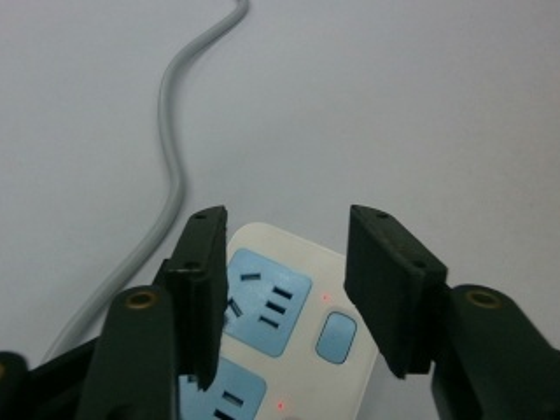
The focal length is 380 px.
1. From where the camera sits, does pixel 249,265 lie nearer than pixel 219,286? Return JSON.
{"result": false}
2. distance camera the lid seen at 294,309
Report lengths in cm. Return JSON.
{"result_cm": null}
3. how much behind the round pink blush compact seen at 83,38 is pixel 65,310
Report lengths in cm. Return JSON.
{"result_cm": null}
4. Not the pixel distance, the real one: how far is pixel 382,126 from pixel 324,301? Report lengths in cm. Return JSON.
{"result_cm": 12.6}
